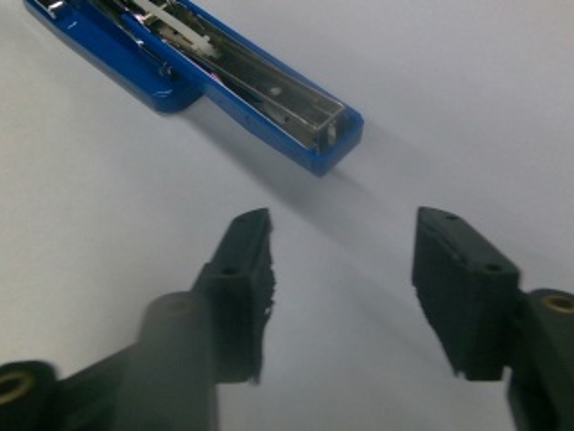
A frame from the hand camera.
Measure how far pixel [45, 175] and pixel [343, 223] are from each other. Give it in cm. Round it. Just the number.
13
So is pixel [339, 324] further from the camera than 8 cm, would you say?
yep
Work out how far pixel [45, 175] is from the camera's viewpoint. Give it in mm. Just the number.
171
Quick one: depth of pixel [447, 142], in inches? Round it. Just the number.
6
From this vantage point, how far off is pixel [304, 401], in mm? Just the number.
124
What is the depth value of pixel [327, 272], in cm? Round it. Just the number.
14
